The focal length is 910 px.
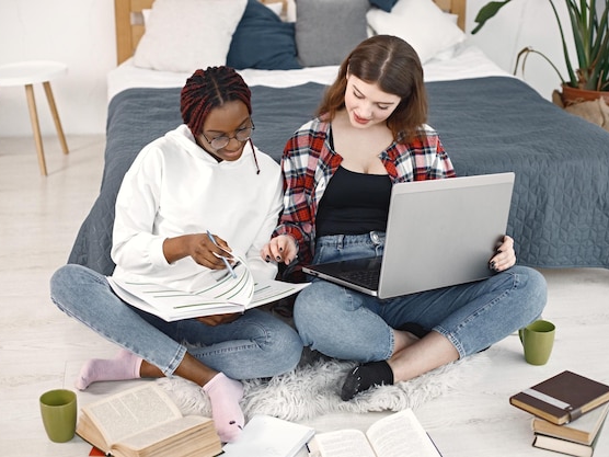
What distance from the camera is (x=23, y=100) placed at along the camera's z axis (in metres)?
4.36

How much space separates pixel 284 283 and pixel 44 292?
96cm

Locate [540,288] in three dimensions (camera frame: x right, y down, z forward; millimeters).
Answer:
(571, 146, 2204)

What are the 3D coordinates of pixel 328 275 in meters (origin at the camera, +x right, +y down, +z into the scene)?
(0.06, 0.11, 2.14)

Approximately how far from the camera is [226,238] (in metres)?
2.17

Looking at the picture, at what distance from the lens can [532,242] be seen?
2729 mm

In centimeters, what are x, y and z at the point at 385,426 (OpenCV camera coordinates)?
(17, 42, 196)

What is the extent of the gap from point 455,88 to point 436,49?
54 centimetres

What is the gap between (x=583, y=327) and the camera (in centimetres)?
255

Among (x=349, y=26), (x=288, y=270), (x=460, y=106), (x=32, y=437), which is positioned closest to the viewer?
(x=32, y=437)

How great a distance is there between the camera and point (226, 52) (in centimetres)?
387

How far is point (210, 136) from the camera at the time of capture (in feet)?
6.83

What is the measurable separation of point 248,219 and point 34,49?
2498 millimetres

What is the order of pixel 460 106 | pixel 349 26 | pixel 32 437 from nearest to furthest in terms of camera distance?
1. pixel 32 437
2. pixel 460 106
3. pixel 349 26

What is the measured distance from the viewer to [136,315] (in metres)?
2.06

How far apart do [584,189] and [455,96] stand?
0.85m

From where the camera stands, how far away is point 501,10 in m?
4.57

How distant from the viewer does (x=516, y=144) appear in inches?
112

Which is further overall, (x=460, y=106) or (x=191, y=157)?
(x=460, y=106)

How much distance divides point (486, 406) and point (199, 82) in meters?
1.00

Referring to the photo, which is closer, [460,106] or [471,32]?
[460,106]

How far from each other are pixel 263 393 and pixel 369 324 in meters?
0.29
